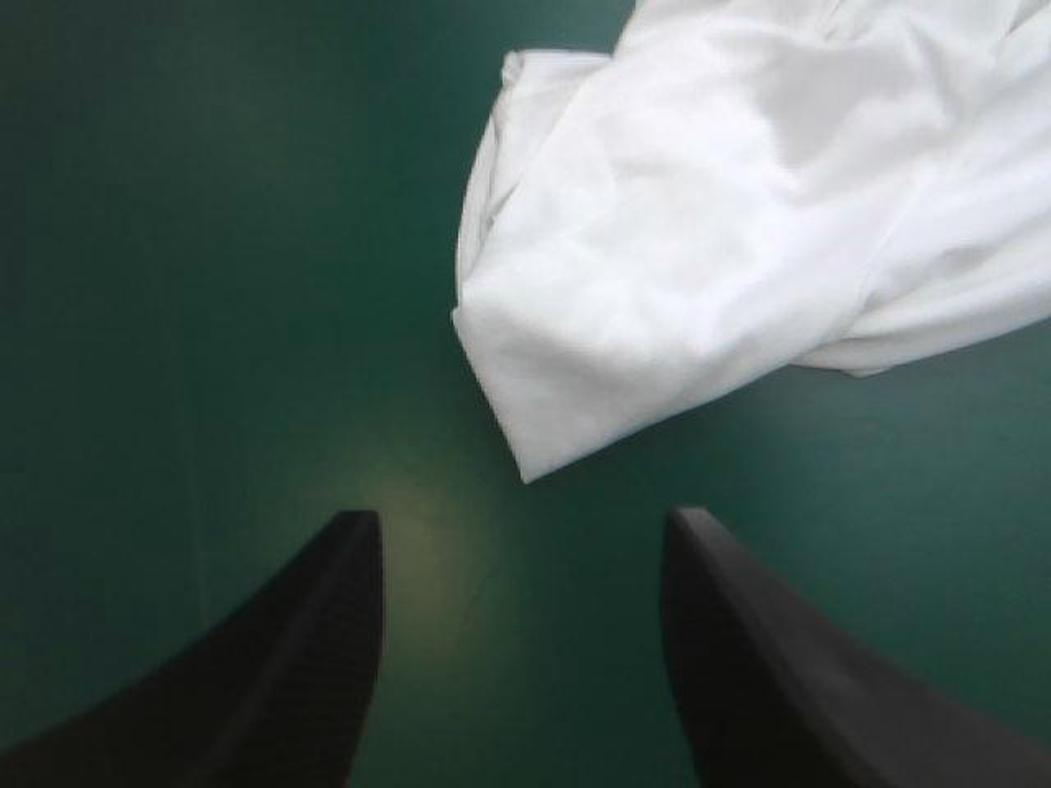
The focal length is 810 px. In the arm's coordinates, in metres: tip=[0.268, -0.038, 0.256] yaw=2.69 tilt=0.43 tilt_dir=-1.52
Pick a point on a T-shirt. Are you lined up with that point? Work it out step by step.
T-shirt: pixel (690, 261)
Spot straight below the gripper: (629, 443)
Gap right in the picture ≈ 0.023 m
Gap up in the picture ≈ 0.060 m
Picture right, in the arm's axes = (cos(yaw), sin(yaw)) = (cos(2.69), sin(2.69)) = (-0.900, 0.436)
Picture up, in the arm's axes = (-sin(yaw), cos(yaw)) = (-0.436, -0.900)
Move = gap right × picture right + gap up × picture up = 0.023 × (-0.900, 0.436) + 0.060 × (-0.436, -0.900) = (-0.047, -0.044) m
New position = tip + move = (0.268, -0.038) + (-0.047, -0.044) = (0.221, -0.082) m
Distance to move = √((-0.047)² + (-0.044)²) = 0.064 m
Lined up (within 0.02 m)? 0.064 ≥ 0.02, so no
